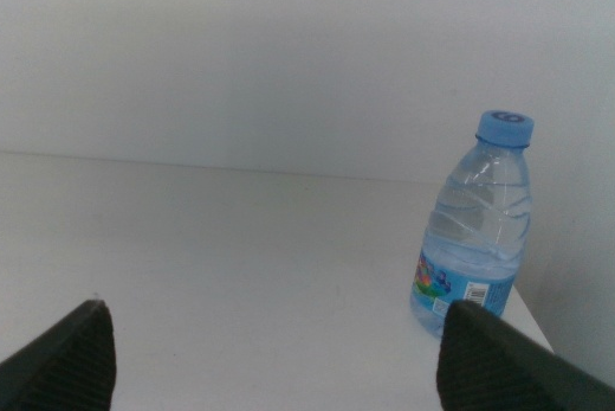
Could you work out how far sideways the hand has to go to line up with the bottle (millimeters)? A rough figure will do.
Right by 145 mm.
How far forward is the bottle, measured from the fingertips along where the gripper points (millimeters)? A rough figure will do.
About 229 mm.
